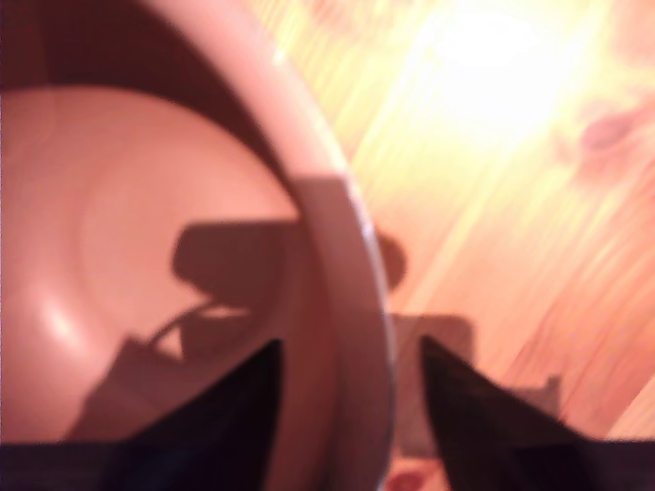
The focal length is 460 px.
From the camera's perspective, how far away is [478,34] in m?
0.170

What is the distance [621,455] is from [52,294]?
0.605 feet

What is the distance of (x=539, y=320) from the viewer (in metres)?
0.187

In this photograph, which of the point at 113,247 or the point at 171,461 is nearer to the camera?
the point at 171,461

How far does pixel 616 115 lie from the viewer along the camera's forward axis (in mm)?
169

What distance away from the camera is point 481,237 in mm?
184

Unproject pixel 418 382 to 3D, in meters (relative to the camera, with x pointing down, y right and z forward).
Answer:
(0.060, 0.037, 0.199)

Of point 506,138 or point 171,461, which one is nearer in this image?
point 171,461

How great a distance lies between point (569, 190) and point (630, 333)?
0.206 feet

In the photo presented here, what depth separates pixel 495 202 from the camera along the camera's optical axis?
0.180m

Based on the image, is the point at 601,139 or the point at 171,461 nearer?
the point at 171,461

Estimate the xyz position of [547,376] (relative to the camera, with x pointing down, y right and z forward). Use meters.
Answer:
(0.055, 0.088, 0.191)

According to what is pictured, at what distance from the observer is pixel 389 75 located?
0.579 ft

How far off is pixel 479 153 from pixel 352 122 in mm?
50

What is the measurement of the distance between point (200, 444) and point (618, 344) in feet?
0.566

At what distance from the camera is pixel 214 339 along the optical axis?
0.601 ft

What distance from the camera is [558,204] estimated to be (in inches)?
7.00
